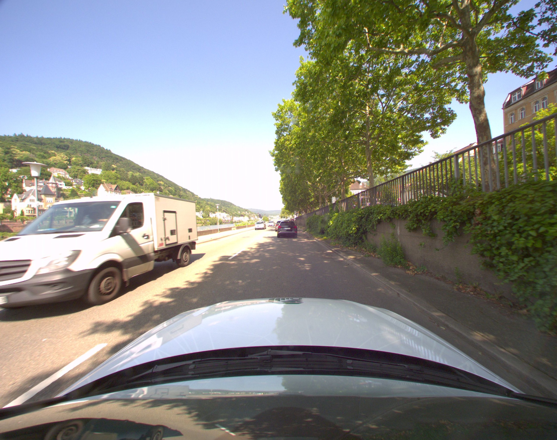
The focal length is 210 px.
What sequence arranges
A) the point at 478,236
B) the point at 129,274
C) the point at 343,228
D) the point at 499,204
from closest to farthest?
the point at 499,204 → the point at 478,236 → the point at 129,274 → the point at 343,228

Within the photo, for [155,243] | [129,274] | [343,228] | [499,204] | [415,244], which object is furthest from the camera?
[343,228]

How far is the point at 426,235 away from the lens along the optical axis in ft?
16.0

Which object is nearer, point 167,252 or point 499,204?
point 499,204

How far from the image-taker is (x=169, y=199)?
21.5ft

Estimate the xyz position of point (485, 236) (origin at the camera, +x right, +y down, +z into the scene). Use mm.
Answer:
(3080, 259, 3158)

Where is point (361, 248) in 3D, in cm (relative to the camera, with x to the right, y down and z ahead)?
(344, 126, 907)

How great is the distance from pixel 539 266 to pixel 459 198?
6.53 feet

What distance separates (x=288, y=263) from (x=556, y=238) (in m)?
6.04

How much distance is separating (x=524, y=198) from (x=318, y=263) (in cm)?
535

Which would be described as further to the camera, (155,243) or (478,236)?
(155,243)

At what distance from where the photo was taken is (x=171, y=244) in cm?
658

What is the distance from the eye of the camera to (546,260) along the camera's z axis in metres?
2.35

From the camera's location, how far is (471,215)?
3601mm

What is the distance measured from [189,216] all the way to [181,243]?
1.18m

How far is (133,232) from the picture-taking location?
16.5 feet

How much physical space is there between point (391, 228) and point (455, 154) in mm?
2999

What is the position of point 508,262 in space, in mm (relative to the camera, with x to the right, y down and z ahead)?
(3119, 587, 2873)

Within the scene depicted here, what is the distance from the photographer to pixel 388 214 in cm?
639

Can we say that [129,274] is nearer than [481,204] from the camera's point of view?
No

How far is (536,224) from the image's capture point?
244 cm

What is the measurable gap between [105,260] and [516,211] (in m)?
6.94

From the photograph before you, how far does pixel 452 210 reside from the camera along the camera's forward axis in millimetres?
3805
